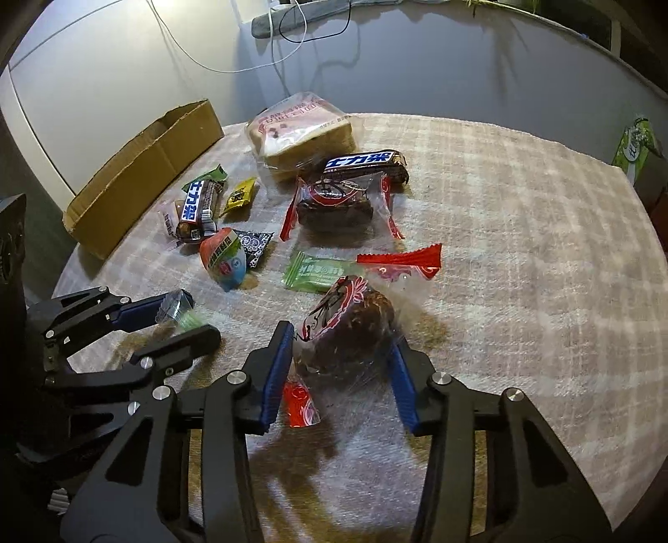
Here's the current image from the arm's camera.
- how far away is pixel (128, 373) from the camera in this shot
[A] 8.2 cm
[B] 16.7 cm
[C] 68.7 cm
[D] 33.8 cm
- A
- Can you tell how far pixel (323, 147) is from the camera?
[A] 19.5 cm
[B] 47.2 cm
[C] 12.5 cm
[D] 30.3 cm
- A
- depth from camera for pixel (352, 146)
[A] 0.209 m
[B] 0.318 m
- A
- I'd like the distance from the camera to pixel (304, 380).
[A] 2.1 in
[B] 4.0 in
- B
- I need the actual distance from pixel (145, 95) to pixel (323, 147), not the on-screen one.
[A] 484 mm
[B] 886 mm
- A
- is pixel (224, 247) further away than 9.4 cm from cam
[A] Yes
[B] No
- A
